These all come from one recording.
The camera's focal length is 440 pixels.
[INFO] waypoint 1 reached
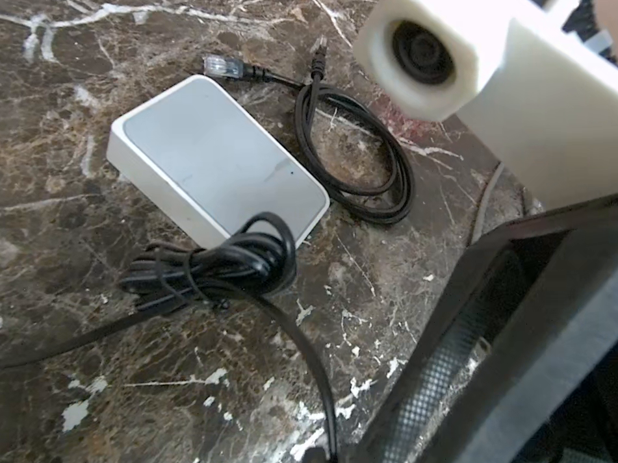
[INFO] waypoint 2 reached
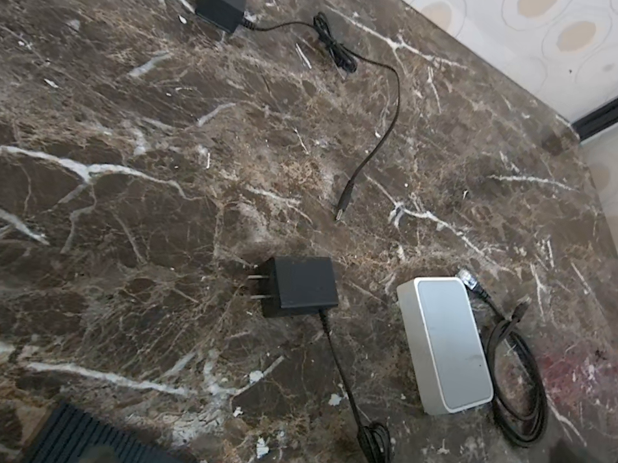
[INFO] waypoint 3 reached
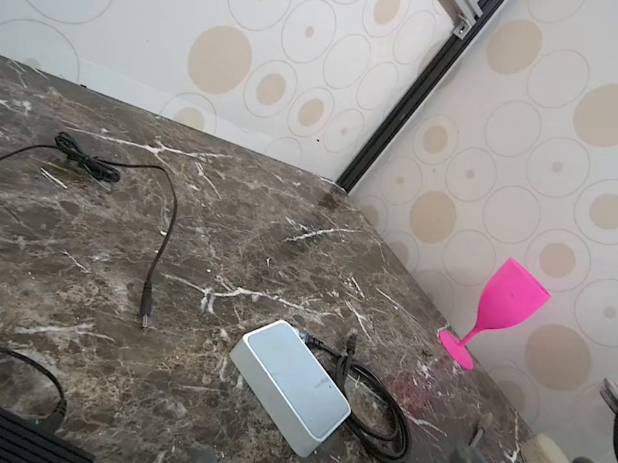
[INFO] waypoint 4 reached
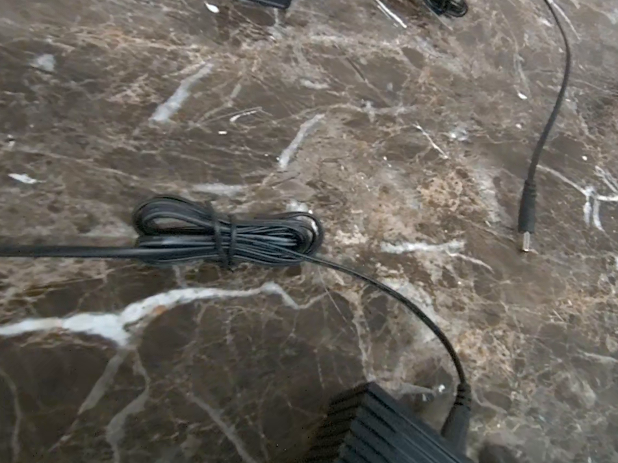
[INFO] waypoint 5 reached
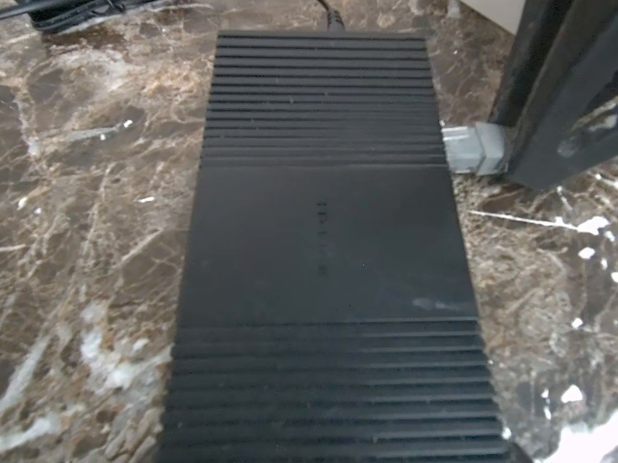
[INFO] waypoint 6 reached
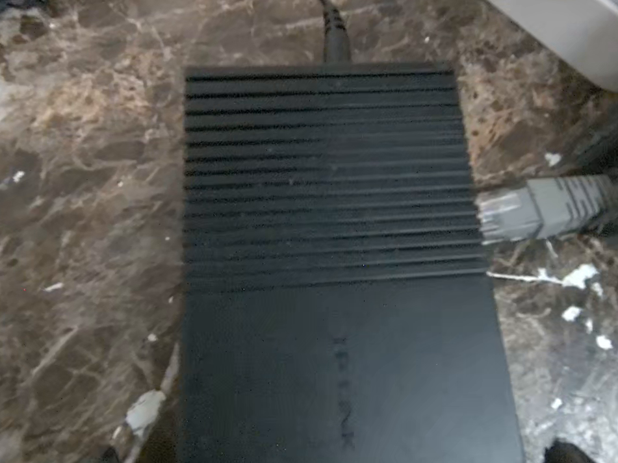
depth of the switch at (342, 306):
9.1 cm.
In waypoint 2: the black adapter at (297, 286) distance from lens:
30.4 cm.
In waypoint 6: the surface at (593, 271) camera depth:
11.9 cm.
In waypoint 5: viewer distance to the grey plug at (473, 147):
13.0 cm.
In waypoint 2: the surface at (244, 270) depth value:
30.7 cm.
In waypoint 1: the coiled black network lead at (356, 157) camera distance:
31.9 cm.
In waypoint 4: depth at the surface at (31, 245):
14.3 cm.
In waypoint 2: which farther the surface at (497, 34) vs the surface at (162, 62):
The surface at (497, 34).
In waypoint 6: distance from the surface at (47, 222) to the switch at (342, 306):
8.5 cm.
